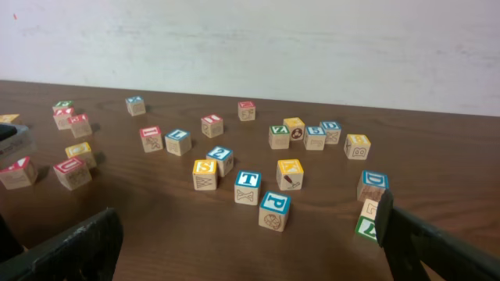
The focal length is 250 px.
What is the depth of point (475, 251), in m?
0.062
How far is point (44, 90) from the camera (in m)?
0.645
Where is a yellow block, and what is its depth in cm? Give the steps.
Position in the image: (205, 166)
Endpoints: (194, 166), (216, 166)
Apparent span = 216 - 194 = 22 px
Real span ≈ 3.0 cm
Depth = focal length · real span / apparent span = 250 · 3.0 / 22 = 34.1 cm
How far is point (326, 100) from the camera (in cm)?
60.2
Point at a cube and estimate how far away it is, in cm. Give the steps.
Position in the image: (275, 204)
Endpoints: (269, 228), (278, 193)
Apparent span = √((278 - 269)² + (228 - 193)²) = 36 px
Real span ≈ 4.1 cm
Depth = focal length · real span / apparent span = 250 · 4.1 / 36 = 28.5 cm
